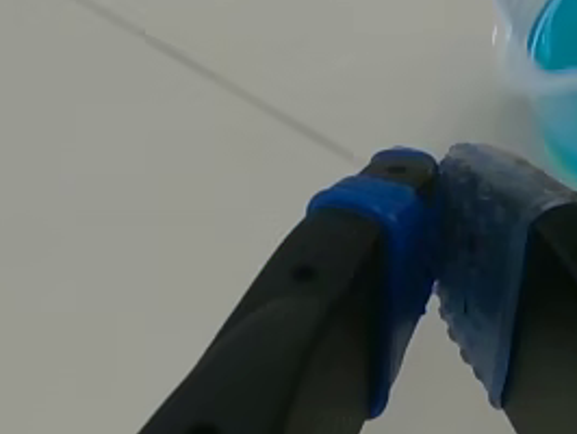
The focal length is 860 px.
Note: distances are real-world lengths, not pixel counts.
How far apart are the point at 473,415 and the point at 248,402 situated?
0.20 m

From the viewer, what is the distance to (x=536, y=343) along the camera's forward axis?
0.09 meters

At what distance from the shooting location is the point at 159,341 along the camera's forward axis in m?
0.30

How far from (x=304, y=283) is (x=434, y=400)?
187 mm

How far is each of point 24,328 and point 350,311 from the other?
0.26 meters

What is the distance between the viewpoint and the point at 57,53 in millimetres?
360

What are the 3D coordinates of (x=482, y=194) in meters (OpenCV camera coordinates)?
(0.024, -0.003, 0.102)

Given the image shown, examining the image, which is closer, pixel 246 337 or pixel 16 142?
pixel 246 337

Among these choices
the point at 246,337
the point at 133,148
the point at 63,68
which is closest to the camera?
the point at 246,337

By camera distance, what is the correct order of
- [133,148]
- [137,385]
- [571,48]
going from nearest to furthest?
[571,48] → [137,385] → [133,148]

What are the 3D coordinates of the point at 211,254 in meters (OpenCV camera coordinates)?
(-0.026, 0.013, 0.303)

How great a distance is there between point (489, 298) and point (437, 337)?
0.17 m

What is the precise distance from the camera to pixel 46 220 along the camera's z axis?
333mm

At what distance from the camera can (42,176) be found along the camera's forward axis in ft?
1.12

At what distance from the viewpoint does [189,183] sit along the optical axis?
31.6cm

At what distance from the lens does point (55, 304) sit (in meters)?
0.32

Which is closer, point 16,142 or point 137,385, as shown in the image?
point 137,385

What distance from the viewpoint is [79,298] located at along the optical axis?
316mm

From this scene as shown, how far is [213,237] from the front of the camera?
30.5cm

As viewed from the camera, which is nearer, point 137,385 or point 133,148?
point 137,385

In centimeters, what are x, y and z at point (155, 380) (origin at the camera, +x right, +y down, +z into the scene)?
(-4.4, 5.4, 29.5)

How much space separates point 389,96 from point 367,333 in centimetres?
21.6

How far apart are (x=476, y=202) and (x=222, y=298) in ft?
0.65
